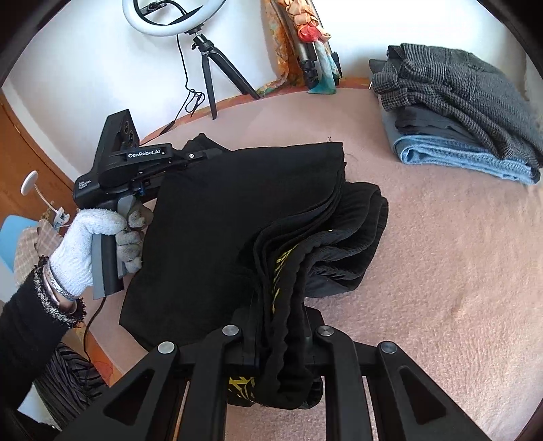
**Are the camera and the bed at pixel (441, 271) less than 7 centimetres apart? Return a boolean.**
False

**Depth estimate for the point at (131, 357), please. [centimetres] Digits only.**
17.1

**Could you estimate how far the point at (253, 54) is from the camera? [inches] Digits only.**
14.3

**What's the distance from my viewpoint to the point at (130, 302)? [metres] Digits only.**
0.183

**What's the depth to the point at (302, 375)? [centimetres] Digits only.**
6.4

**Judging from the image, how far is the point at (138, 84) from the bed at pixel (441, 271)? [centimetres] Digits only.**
80.7

